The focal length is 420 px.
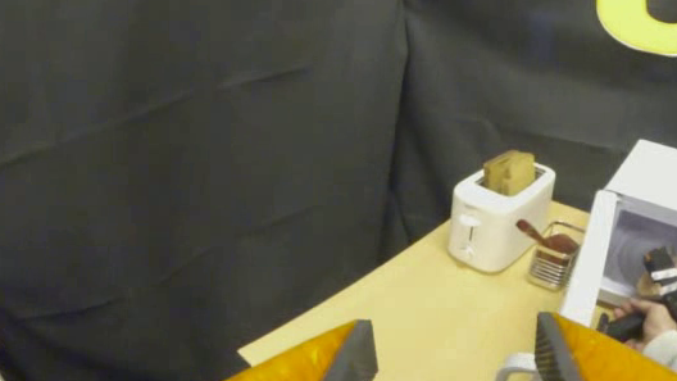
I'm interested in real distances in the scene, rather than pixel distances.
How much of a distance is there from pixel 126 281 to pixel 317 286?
54.3 centimetres

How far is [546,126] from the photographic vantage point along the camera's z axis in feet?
2.899

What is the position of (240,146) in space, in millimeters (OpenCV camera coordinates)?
(-218, -101, 876)

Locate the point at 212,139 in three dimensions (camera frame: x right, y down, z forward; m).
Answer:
(-0.269, -0.112, 0.828)

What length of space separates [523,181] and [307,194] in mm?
528

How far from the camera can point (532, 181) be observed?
0.728 meters

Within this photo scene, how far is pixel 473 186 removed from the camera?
0.715m

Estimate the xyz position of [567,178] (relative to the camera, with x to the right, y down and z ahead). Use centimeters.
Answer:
(55.9, -2.3, 89.6)

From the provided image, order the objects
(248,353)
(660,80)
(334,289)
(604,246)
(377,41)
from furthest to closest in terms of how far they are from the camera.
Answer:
1. (334,289)
2. (377,41)
3. (660,80)
4. (248,353)
5. (604,246)

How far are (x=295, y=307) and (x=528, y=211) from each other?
717 millimetres

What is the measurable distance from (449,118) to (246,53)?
0.566 metres

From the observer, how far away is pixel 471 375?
52.8 centimetres

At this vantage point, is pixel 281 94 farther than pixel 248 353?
Yes

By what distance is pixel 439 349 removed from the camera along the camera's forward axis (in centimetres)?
58.2

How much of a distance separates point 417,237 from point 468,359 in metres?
0.724

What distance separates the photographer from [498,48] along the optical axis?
887 millimetres

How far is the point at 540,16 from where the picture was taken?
0.790 m

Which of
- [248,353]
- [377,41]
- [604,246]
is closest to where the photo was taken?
[604,246]

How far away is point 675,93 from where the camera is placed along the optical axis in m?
0.652

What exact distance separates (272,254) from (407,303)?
439 mm

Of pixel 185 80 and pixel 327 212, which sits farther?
pixel 327 212

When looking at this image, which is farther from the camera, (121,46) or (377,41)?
(377,41)

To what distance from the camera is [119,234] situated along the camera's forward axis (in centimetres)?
75.3
